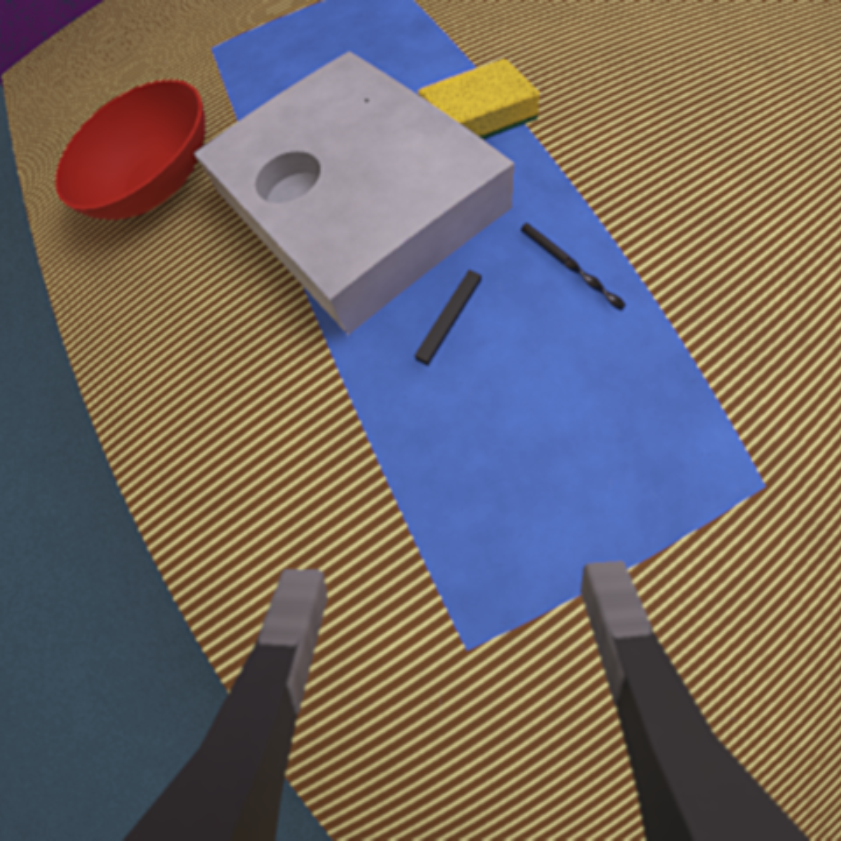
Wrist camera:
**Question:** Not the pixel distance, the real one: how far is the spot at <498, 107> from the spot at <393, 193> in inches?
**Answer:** Around 5 inches

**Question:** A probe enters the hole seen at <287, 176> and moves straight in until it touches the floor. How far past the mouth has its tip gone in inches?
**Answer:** Around 1 inch

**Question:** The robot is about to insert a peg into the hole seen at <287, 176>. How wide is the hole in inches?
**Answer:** Around 2 inches

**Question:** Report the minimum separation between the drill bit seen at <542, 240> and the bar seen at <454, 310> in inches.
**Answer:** Around 2 inches

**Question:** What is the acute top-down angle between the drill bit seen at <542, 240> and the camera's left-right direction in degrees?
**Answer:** Around 47 degrees

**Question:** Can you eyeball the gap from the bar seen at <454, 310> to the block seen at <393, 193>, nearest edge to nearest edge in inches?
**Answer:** Around 1 inch

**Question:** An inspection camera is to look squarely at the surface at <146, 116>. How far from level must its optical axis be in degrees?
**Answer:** Around 31 degrees

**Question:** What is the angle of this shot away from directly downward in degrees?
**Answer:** Around 18 degrees

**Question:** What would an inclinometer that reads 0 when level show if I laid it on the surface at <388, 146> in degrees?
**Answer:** Around 0 degrees

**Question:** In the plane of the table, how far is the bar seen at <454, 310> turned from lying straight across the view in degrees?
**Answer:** Around 60 degrees

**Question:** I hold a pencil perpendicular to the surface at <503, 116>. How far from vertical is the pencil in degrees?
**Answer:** Around 89 degrees

